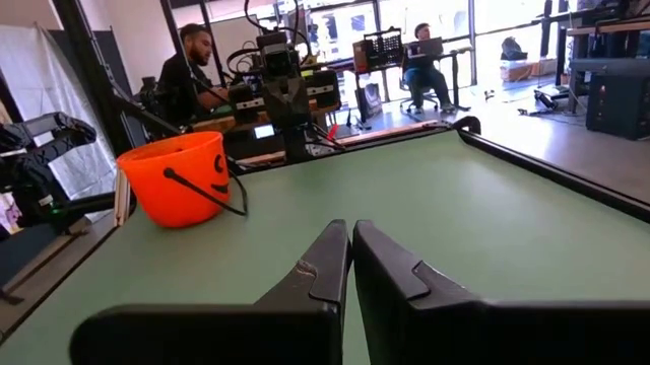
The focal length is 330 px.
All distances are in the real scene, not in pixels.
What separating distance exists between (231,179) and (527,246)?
1.935ft

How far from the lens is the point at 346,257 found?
79 mm

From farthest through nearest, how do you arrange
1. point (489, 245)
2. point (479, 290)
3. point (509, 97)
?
1. point (509, 97)
2. point (489, 245)
3. point (479, 290)

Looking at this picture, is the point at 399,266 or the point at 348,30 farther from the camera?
the point at 348,30

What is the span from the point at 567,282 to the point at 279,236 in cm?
33.6

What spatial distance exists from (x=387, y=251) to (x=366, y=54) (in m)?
2.783

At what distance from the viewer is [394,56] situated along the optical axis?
8.838 feet

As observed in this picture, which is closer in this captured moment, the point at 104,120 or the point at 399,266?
the point at 399,266

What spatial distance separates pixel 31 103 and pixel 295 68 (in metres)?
2.323

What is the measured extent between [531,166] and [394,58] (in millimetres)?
2408

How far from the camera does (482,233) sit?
39.3cm

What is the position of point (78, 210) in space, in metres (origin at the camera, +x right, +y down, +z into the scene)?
(-0.577, 0.064, 0.768)

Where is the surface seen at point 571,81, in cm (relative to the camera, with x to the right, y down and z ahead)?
(268.9, -110.4, 354.1)

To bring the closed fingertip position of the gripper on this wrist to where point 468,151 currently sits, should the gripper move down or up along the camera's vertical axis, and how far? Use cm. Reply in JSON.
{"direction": "up", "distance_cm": 8.1}

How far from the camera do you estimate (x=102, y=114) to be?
67.7 cm

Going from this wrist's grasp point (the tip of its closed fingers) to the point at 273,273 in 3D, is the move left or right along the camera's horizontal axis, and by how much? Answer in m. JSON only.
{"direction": "left", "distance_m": 0.071}

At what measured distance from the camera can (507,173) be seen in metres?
0.527

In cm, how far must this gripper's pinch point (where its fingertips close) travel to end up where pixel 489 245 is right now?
32.0

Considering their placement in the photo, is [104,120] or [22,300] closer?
[22,300]

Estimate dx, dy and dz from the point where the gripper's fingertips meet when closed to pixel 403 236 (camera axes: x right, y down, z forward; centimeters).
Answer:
(9.1, 5.0, 30.8)

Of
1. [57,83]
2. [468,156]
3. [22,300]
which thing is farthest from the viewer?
[57,83]

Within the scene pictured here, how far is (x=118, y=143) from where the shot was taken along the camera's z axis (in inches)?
27.53

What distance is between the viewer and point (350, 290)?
344 mm

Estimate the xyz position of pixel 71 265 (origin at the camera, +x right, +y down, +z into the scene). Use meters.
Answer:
(-0.414, 0.135, 0.535)

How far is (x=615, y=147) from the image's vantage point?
2.737 metres

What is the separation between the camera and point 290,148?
2.515 feet

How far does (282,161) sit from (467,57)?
348.1 cm
